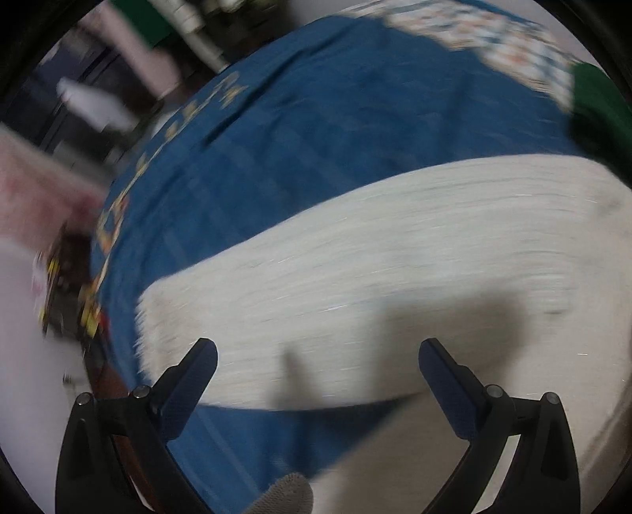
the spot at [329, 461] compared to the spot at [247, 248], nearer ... the spot at [329, 461]
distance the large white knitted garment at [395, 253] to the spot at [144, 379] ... 29 cm
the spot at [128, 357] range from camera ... 22 cm
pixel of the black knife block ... black knife block not found
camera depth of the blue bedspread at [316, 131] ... 25 cm
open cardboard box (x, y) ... no open cardboard box in view
